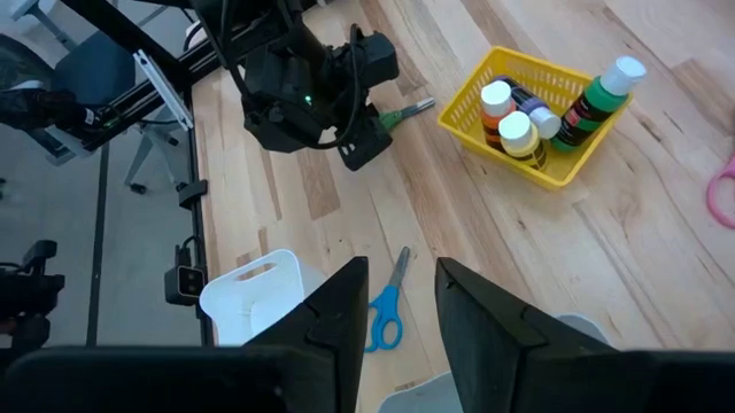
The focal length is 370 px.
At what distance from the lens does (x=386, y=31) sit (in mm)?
571

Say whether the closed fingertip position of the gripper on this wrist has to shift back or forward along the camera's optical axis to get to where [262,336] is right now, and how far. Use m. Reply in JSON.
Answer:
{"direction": "back", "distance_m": 0.046}

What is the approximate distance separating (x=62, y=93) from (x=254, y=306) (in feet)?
1.96

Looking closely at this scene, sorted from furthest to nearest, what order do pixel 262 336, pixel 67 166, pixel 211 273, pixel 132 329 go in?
pixel 67 166
pixel 132 329
pixel 211 273
pixel 262 336

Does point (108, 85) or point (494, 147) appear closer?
point (494, 147)

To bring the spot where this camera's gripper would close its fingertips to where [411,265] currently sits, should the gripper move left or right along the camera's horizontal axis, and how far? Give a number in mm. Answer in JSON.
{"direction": "right", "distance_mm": 40}

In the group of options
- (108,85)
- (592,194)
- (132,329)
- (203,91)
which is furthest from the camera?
(132,329)

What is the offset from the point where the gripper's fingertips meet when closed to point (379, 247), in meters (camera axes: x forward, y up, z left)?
(0.344, -0.029, -0.004)

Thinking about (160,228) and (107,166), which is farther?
(107,166)

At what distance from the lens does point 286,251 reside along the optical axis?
0.40 metres

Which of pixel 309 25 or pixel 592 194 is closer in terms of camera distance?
pixel 592 194

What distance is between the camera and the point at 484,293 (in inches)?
3.11

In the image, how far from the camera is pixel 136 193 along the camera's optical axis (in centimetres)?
207.5

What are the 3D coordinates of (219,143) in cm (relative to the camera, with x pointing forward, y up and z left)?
(63.7, 11.0, 25.3)

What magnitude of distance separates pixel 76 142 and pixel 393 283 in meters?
0.78

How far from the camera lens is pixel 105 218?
2.11 meters

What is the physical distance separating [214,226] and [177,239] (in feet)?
4.67

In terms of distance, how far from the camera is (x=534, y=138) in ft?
1.11

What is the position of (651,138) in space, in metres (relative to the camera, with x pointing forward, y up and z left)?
(0.374, 0.071, -0.288)

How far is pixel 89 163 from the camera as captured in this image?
238.0cm

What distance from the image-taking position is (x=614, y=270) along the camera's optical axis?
34.8 centimetres

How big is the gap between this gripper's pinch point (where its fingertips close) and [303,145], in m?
0.25

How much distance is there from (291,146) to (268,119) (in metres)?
0.04

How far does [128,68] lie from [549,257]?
1.76 meters

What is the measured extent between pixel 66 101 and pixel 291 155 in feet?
1.65

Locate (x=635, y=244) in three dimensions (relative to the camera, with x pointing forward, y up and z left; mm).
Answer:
(348, -35, -253)

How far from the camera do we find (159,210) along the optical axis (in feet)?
6.37
